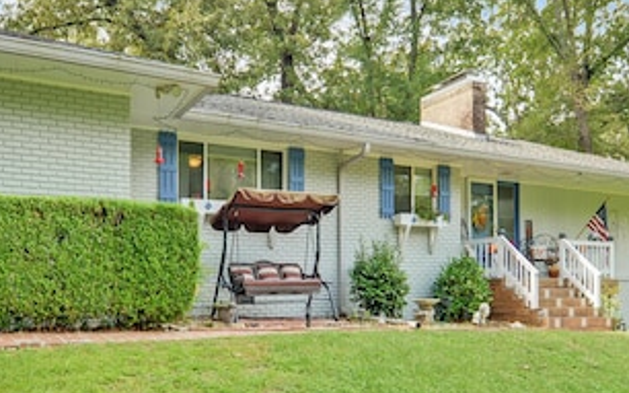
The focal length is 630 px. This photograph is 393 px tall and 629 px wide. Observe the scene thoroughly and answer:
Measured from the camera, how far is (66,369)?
4.89 m

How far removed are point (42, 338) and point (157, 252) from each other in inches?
65.6

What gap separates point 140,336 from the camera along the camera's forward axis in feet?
21.9

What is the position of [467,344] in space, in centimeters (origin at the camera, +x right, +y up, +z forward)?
(171, -171, 772)

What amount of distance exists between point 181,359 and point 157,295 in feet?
5.98

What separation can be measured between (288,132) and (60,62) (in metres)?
3.99

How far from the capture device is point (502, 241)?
13080mm

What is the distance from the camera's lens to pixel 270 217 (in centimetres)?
926

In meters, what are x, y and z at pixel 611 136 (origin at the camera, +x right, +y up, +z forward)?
(10.23, 2.14, 24.00)

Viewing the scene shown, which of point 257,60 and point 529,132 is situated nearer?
point 257,60

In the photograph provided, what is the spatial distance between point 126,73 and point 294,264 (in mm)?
4380

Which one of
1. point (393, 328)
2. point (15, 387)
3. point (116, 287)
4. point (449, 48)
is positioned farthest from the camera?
point (449, 48)

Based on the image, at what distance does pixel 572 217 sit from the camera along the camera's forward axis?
16.1 meters

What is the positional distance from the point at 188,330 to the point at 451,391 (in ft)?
10.4

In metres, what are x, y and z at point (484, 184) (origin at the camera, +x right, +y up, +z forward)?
(3.49, 0.28, 14.10)

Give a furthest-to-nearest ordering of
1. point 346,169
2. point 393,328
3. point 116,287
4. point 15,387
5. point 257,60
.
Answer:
1. point 257,60
2. point 346,169
3. point 393,328
4. point 116,287
5. point 15,387

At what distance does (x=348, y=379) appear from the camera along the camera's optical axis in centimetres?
564

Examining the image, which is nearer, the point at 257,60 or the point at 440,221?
the point at 440,221

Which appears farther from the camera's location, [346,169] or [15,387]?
[346,169]

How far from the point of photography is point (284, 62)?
1953 centimetres

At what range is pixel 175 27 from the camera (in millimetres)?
16660

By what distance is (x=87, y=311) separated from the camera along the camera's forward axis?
6734mm

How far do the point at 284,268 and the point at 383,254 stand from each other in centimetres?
213
